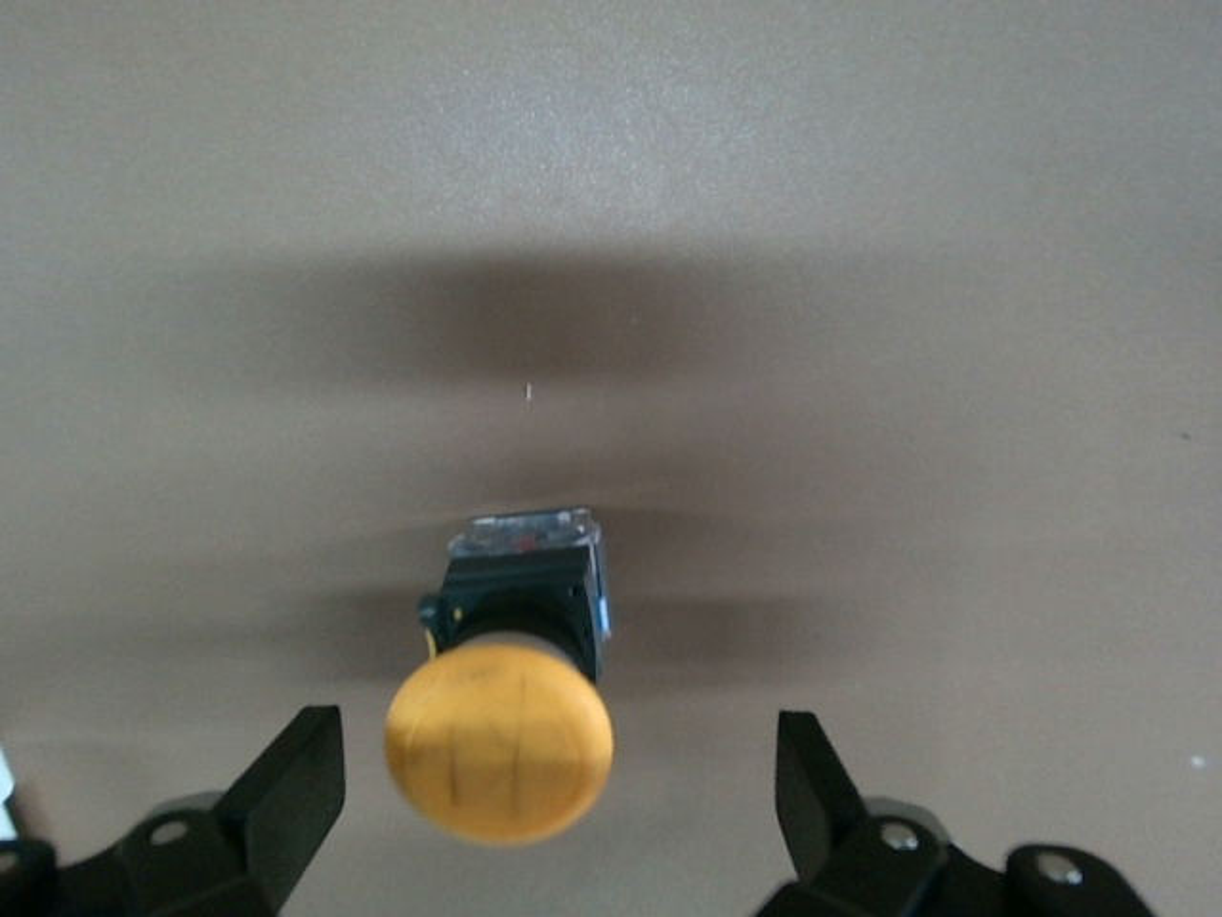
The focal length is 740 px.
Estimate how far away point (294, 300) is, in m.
0.177
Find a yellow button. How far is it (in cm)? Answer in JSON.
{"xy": [499, 730], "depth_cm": 11.7}
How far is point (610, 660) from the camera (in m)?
0.206
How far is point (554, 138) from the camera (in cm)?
16.8
